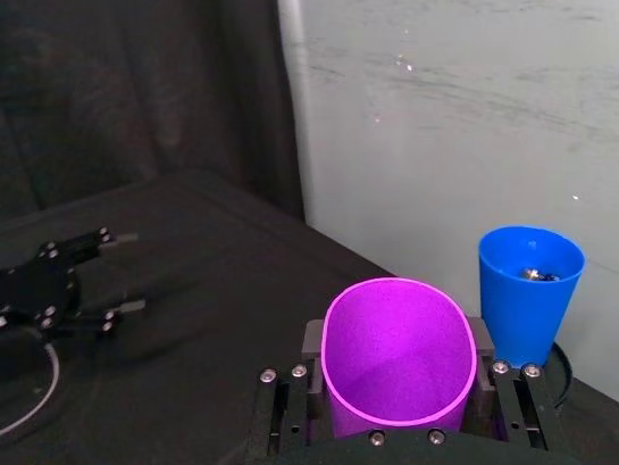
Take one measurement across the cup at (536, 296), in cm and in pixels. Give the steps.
Real span ≈ 5.1 cm
Edge pixels: (481, 296), (570, 296)
Span in pixels = 570 - 481 = 89 px
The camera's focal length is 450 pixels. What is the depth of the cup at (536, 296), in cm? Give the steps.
Distance from the camera = focal length × real span / span in pixels = 450 × 5.1 / 89 = 25.8 cm
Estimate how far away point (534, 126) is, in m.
0.635
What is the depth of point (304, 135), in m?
1.087
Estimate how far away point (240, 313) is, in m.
0.494
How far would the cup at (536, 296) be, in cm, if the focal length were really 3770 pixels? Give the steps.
Distance from the camera = focal length × real span / span in pixels = 3770 × 5.1 / 89 = 216.0 cm
